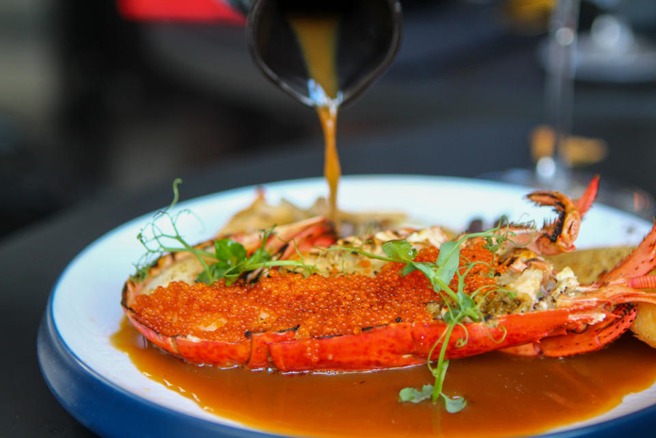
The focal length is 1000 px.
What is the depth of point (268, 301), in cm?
33.8
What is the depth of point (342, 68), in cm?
42.1
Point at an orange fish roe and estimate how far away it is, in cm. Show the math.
Location: (296, 304)
Edge pixels: (138, 317), (490, 279)
Apparent size = √((490 − 138)² + (317 − 279)²) = 354 px
Physical size ≈ 11.9 cm
Distance from the camera = focal length × physical size / apparent size = 1000 × 11.9 / 354 = 33.6 cm
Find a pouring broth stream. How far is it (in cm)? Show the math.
Location: (324, 88)
Edge pixels: (313, 16), (336, 224)
Apparent size = √((336 − 313)² + (224 − 16)²) = 209 px
Physical size ≈ 8.8 cm
Distance from the camera = focal length × physical size / apparent size = 1000 × 8.8 / 209 = 42.1 cm
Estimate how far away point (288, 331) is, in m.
0.327
